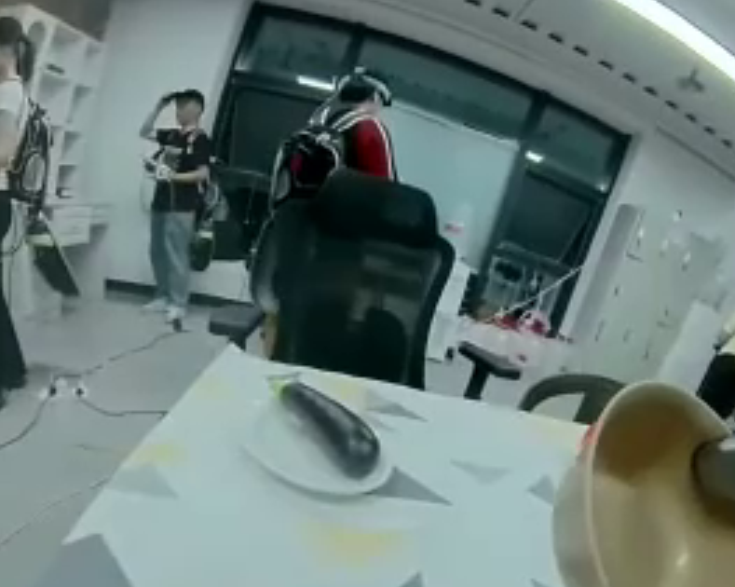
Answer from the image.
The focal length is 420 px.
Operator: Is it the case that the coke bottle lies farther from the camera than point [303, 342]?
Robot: Coke bottle not visible.
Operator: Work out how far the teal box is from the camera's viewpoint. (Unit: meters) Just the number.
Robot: Teal box not visible.
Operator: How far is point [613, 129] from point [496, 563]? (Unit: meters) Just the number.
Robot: 4.42
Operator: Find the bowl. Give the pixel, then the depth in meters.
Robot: [660, 540], 0.12 m
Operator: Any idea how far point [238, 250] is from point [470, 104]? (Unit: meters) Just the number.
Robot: 2.30
